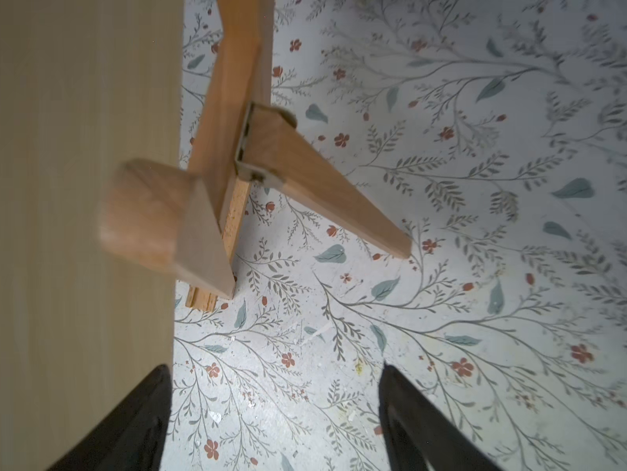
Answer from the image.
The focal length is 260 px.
From the viewpoint of this photo, the point at [572, 104] is 11.5in away.
The point at [491, 362] is at a depth of 10.4in.
The point at [373, 309] has a depth from the camera of 11.1in.
The range from the camera to the point at [394, 126] is 12.2in.
From the lens, the point at [380, 334] is about 10.9in away.
The distance separating the point at [572, 104] and the point at [380, 334] is roughly 11.0in.
